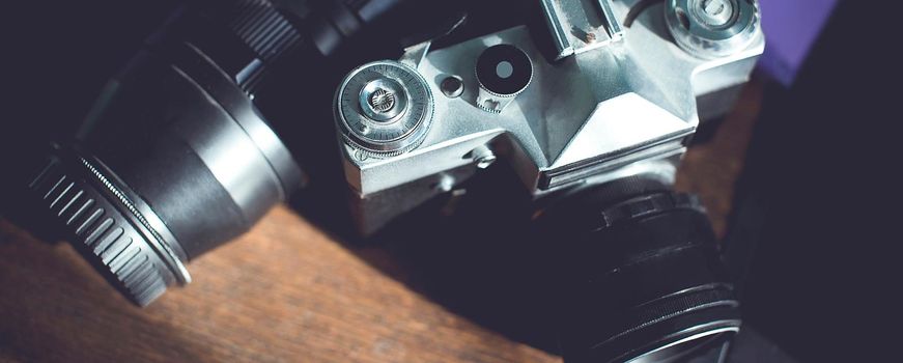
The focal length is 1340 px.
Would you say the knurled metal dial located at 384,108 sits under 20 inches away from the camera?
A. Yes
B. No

A. Yes

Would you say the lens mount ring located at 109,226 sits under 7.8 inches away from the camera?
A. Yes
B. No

B. No

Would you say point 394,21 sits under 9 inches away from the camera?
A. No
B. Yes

A. No

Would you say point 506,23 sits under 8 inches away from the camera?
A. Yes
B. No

B. No

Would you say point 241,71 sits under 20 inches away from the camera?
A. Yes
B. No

A. Yes

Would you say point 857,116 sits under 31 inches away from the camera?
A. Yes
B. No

A. Yes

